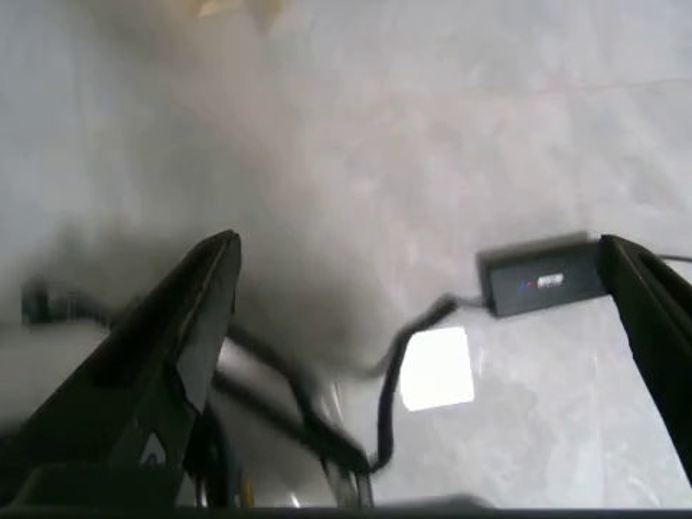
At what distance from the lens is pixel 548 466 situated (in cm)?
77.8

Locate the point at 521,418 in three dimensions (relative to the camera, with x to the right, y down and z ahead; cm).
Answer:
(29.6, 27.0, 77.3)

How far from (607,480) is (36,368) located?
0.973m

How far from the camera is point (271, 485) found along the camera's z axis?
766 mm

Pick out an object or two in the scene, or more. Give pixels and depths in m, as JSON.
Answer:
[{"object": "power adapter", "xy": [545, 274], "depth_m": 0.733}]

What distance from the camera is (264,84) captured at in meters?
0.777

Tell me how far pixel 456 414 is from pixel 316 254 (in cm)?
35.6

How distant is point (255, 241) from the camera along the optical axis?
0.781m

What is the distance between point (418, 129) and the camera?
0.771 metres

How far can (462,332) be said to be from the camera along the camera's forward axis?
30.36 inches

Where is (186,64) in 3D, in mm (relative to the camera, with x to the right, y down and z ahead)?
(-254, -314, 779)

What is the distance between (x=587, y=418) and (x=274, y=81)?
0.771 m

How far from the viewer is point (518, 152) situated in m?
0.764

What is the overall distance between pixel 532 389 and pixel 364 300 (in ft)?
1.056

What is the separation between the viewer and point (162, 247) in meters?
0.787
